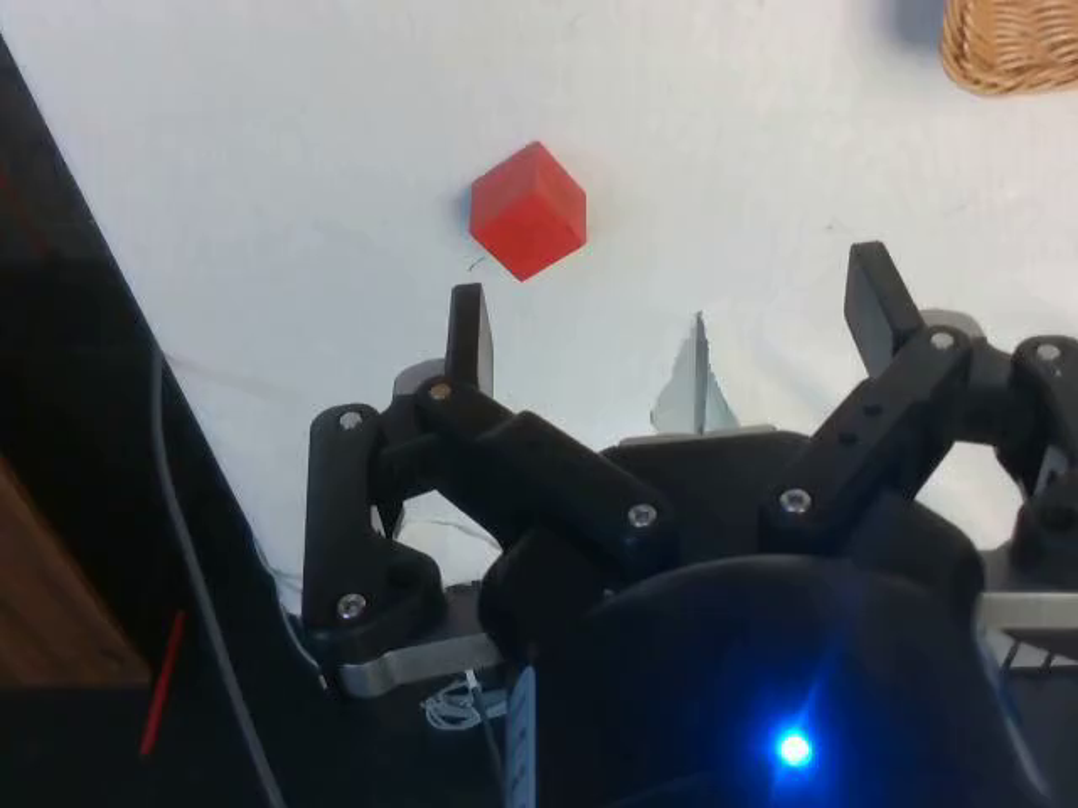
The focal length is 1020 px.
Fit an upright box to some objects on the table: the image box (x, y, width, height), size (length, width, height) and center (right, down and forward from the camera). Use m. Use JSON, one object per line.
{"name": "red cube", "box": [470, 141, 116, 140], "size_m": [0.051, 0.050, 0.053], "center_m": [-0.005, -0.118, 0.603]}

